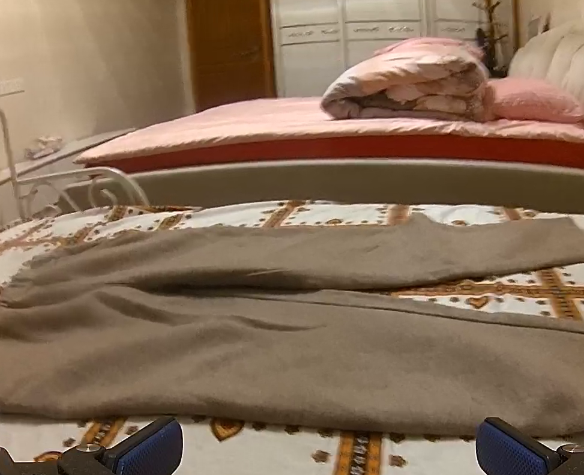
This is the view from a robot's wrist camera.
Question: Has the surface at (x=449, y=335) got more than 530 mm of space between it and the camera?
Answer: No

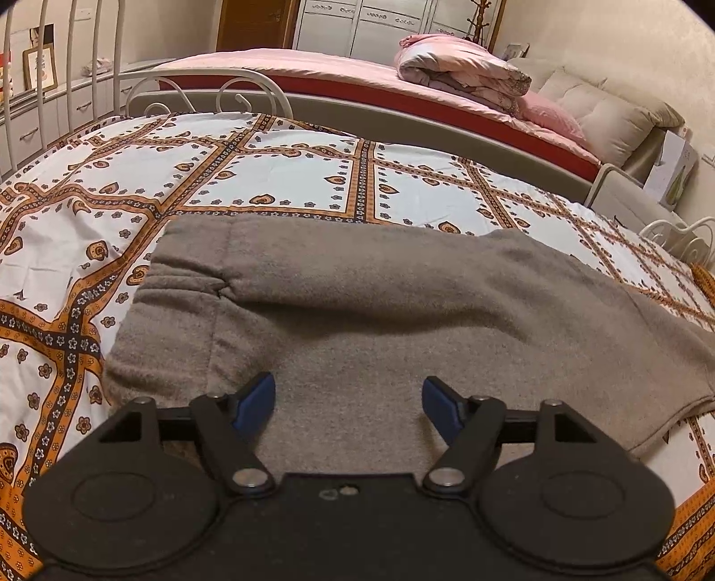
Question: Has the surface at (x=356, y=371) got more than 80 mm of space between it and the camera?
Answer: Yes

